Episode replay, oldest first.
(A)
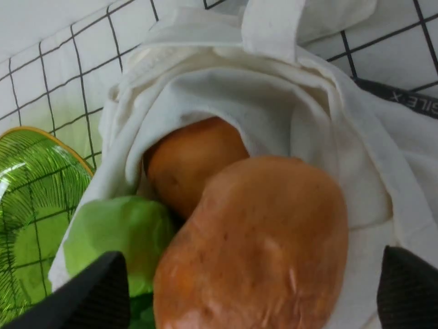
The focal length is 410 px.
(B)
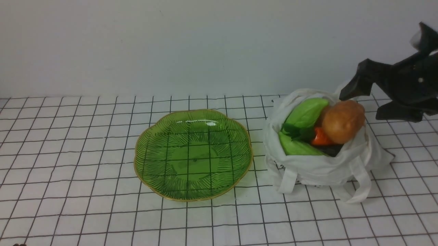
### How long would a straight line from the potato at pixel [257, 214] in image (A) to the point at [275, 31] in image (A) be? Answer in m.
approx. 0.09m

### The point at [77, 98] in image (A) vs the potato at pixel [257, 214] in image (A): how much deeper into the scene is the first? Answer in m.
approx. 0.27m

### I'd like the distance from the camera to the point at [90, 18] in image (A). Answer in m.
approx. 0.40m

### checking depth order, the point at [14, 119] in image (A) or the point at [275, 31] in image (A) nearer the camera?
the point at [275, 31] in image (A)

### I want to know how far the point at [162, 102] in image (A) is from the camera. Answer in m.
approx. 0.19m

